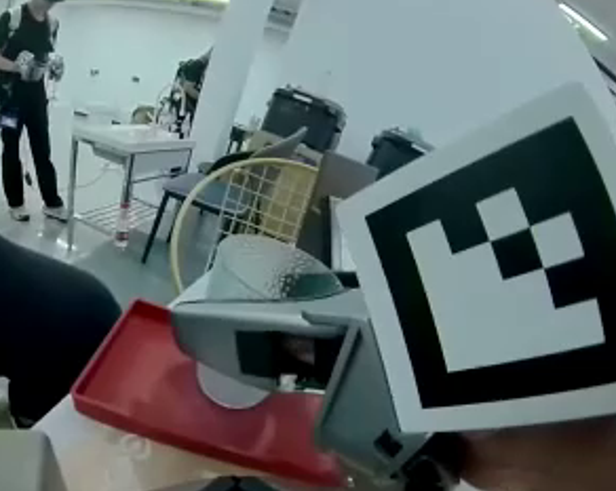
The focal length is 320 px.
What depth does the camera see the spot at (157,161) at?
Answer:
167.7 cm
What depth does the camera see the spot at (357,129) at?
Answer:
275.5 cm
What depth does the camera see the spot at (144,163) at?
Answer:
156.2 cm
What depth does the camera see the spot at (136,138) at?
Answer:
152.5 cm
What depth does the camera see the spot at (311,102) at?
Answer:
221.5 cm
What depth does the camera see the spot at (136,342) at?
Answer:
19.0 cm
